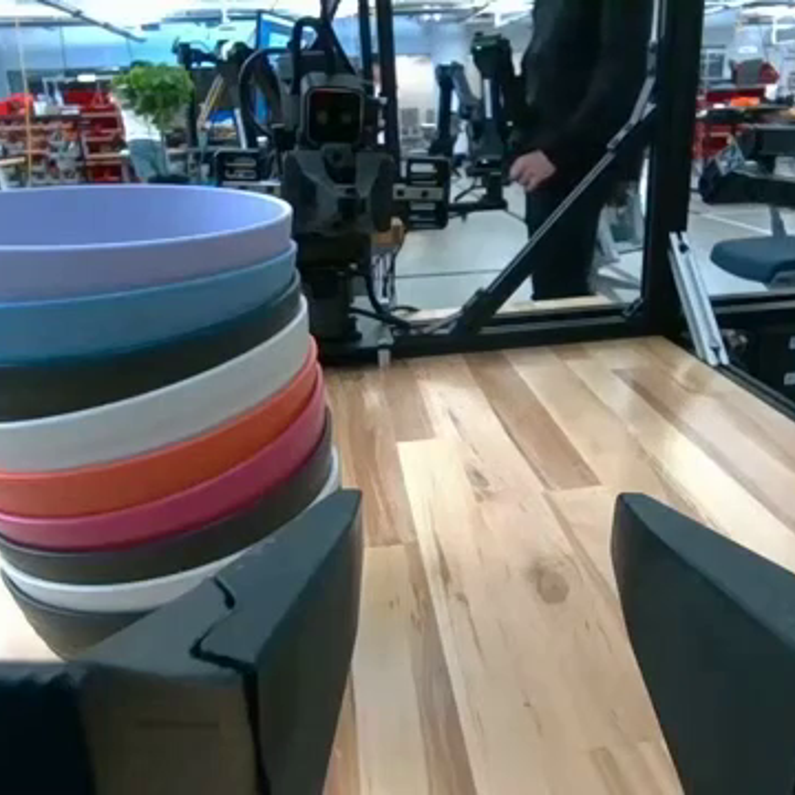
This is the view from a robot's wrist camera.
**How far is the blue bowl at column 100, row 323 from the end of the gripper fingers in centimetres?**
16

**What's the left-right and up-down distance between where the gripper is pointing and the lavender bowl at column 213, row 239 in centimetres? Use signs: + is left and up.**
(8, 3)

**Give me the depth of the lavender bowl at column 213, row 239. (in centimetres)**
24

